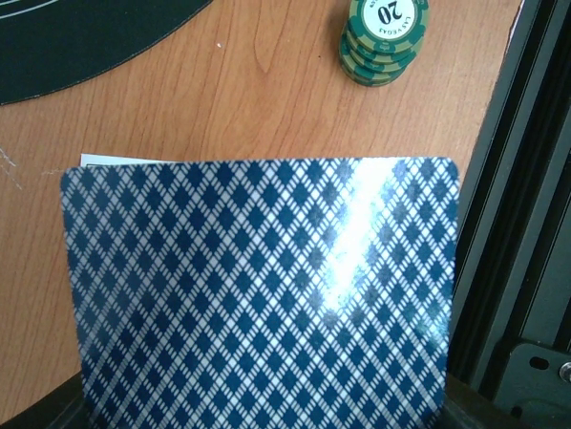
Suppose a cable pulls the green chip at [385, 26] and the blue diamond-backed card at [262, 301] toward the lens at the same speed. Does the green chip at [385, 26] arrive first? no
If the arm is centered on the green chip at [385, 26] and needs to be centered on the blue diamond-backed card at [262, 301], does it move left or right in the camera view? left
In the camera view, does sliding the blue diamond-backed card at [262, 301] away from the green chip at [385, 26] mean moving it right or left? left
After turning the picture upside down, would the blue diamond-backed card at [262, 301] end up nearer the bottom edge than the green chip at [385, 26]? no
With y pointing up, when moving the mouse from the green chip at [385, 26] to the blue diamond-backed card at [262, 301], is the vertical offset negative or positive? negative
